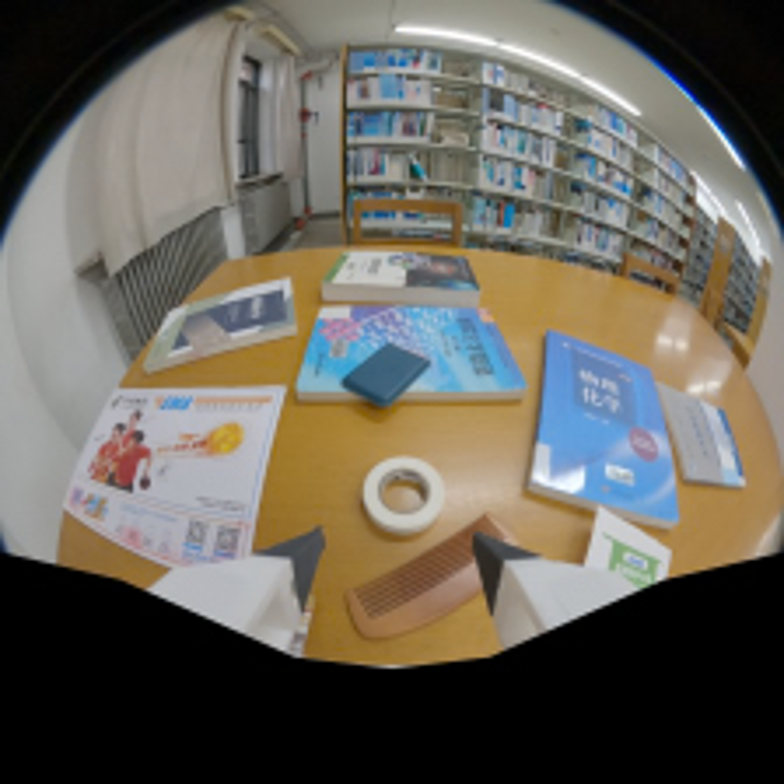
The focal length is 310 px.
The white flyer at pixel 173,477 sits 24.2 cm from the camera.
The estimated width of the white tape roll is 6.2 cm.
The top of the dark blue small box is 1.9 cm above the tabletop.
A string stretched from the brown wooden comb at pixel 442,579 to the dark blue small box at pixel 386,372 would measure 21.2 cm.
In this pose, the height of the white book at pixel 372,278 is 2.8 cm.
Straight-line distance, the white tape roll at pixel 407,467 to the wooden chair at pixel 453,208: 96.7 cm.
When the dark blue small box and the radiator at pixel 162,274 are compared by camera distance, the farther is the radiator.
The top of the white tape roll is 1.5 cm above the tabletop.
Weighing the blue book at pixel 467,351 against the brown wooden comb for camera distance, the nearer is the brown wooden comb.
